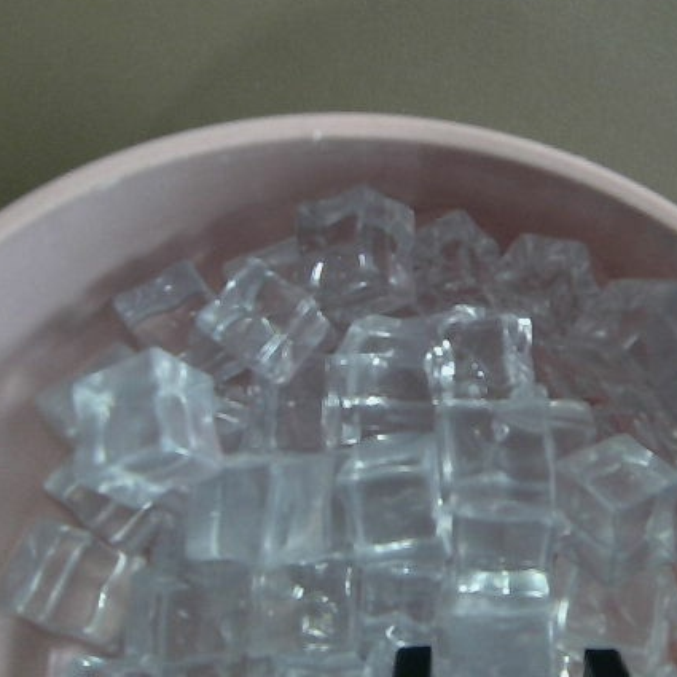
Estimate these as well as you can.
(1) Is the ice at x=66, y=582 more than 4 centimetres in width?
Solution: no
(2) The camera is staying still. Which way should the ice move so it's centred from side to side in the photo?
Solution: right
